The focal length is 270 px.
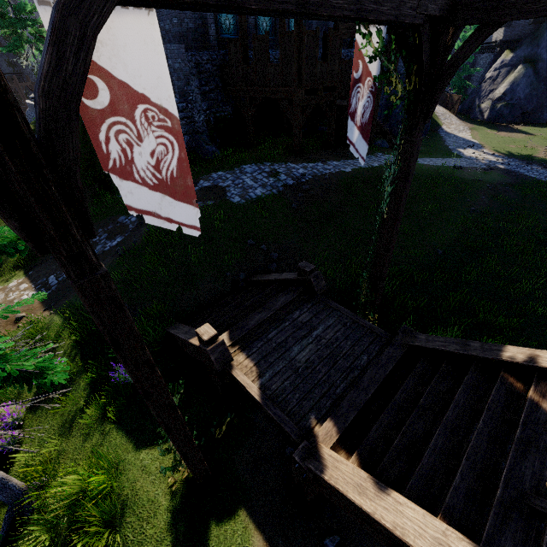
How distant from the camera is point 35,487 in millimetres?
5203

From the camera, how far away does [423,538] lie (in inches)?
106

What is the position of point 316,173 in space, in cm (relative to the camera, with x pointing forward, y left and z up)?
(1321, -208, 481)

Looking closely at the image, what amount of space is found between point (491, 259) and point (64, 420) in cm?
1598

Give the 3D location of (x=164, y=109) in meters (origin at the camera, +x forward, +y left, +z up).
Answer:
(2.53, 1.01, 1.51)

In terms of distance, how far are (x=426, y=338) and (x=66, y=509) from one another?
734 cm

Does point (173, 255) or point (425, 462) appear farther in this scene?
point (173, 255)

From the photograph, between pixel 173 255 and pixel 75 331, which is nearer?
pixel 75 331

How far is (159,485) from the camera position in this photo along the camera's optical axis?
4.78 m

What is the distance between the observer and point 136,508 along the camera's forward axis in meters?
4.54

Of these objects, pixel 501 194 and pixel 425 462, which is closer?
pixel 425 462

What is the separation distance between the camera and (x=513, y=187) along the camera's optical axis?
17656 mm

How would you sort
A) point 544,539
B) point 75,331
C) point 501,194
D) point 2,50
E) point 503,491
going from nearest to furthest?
point 544,539, point 503,491, point 75,331, point 501,194, point 2,50

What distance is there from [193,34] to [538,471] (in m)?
21.1

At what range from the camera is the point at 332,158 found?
15500mm

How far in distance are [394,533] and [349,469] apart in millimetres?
816

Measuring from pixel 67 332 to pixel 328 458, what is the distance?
26.2 ft

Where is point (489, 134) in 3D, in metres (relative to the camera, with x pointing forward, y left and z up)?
(30.36, -23.96, 15.42)

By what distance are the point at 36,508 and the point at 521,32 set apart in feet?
187

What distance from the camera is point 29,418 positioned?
6.44 metres

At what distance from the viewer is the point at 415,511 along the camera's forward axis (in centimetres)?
291

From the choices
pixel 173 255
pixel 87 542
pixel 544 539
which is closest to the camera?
pixel 544 539

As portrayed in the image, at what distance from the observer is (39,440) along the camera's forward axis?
604 cm
